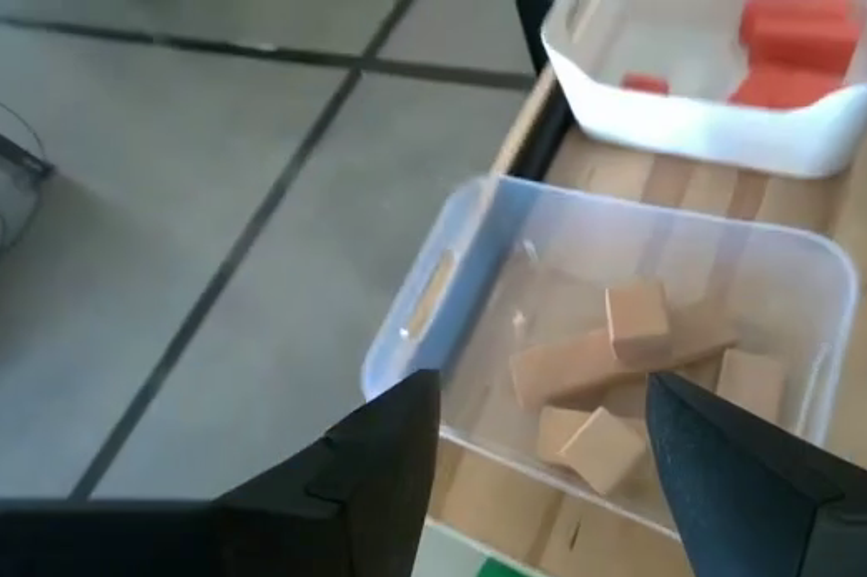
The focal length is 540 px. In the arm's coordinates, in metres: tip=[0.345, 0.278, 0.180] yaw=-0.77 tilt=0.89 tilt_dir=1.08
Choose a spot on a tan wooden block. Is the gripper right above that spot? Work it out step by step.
Tan wooden block: at (604, 451)
Where the gripper would land: (646, 513)
Gap right in the picture ~ -0.012 m
Gap up in the picture ~ 0.024 m
Picture right, in the arm's axes = (cos(yaw), sin(yaw)) = (cos(-0.77), sin(-0.77)) = (0.718, -0.696)
Picture up, in the arm's axes = (-sin(yaw), cos(yaw)) = (0.696, 0.718)
Move = gap right * picture right + gap up * picture up = -0.012 * (0.718, -0.696) + 0.024 * (0.696, 0.718) = (0.008, 0.026) m
Target = tip + move = (0.345, 0.278) + (0.008, 0.026) = (0.353, 0.304) m
Distance to move = sqrt(0.008**2 + 0.026**2) = 0.027 m
Lined up (within 0.02 m)? 0.027 >= 0.02, so no
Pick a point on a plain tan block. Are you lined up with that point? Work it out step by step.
Plain tan block: at (753, 376)
Where the gripper would land: (646, 513)
Gap right in the picture ~ 0.061 m
Gap up in the picture ~ 0.061 m
Picture right, in the arm's axes = (cos(yaw), sin(yaw)) = (cos(-0.77), sin(-0.77)) = (0.718, -0.696)
Picture up, in the arm's axes = (-sin(yaw), cos(yaw)) = (0.696, 0.718)
Move = gap right * picture right + gap up * picture up = 0.061 * (0.718, -0.696) + 0.061 * (0.696, 0.718) = (0.086, 0.001) m
Target = tip + move = (0.345, 0.278) + (0.086, 0.001) = (0.431, 0.279) m
Distance to move = sqrt(0.086**2 + 0.001**2) = 0.086 m
Lined up (within 0.02 m)? 0.086 >= 0.02, so no
